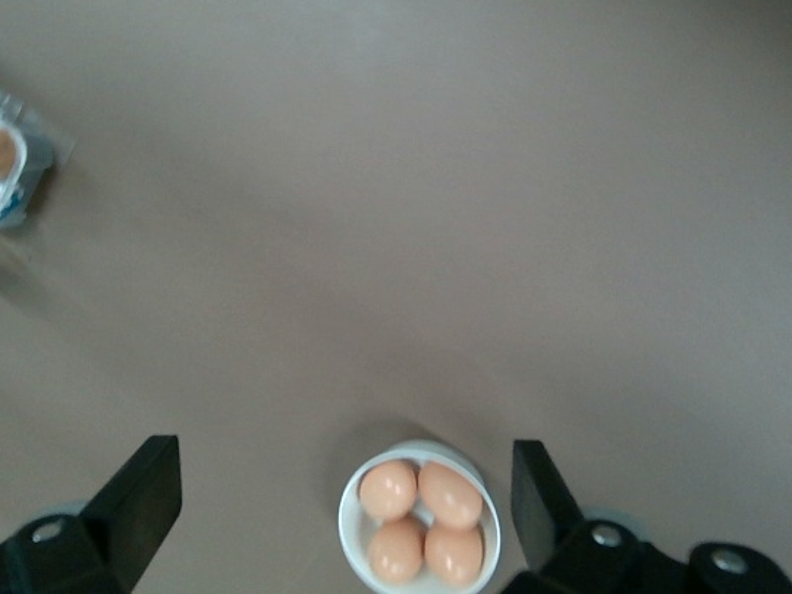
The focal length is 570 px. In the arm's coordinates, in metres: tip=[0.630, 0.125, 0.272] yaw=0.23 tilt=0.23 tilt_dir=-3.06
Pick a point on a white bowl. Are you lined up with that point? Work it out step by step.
White bowl: at (351, 536)
Where the gripper would land: (452, 292)
Gap right in the picture ≈ -0.070 m
Gap up in the picture ≈ -0.181 m
Picture right, in the arm's axes = (cos(yaw), sin(yaw)) = (cos(0.23), sin(0.23)) = (0.974, 0.228)
Picture up, in the arm's axes = (-sin(yaw), cos(yaw)) = (-0.228, 0.974)
Move = gap right × picture right + gap up × picture up = -0.070 × (0.974, 0.228) + (-0.181) × (-0.228, 0.974) = (-0.027, -0.192) m
New position = tip + move = (0.630, 0.125) + (-0.027, -0.192) = (0.603, -0.067) m
Distance to move = √((-0.027)² + (-0.192)²) = 0.194 m
Lined up (within 0.02 m)? 0.194 ≥ 0.02, so no
